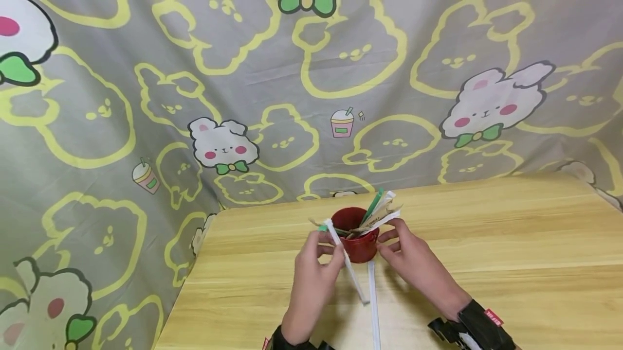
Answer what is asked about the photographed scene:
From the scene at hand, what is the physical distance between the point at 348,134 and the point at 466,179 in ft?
1.181

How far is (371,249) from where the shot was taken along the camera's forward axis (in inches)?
19.37

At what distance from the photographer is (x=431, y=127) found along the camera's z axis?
0.524m

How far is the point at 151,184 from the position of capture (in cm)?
50.5

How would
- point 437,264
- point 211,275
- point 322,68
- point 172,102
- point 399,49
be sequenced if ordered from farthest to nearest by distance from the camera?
point 211,275
point 172,102
point 322,68
point 399,49
point 437,264

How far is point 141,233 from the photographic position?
0.499 m

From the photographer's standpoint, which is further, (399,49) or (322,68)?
(322,68)

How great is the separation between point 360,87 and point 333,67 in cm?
7.2

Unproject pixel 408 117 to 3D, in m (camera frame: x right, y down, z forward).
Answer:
(0.229, -0.141, 0.512)

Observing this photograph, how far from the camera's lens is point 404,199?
642 mm

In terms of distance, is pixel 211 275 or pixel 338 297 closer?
pixel 338 297

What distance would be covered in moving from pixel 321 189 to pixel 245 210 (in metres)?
0.264

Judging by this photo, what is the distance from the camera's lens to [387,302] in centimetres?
44.8

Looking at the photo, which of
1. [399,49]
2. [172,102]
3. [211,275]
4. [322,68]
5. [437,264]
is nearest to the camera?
[437,264]

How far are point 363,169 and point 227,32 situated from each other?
0.457m

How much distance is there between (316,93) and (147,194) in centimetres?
44.3

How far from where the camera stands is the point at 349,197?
677 mm

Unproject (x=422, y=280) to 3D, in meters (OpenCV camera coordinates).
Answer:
(0.172, 0.173, 0.336)

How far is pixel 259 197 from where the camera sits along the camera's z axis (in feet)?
2.373

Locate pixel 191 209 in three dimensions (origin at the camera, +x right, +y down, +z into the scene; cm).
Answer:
(-32.8, 11.1, 65.5)

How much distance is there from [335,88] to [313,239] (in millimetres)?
346

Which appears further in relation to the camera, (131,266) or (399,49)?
(131,266)

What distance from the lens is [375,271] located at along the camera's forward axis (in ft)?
1.643
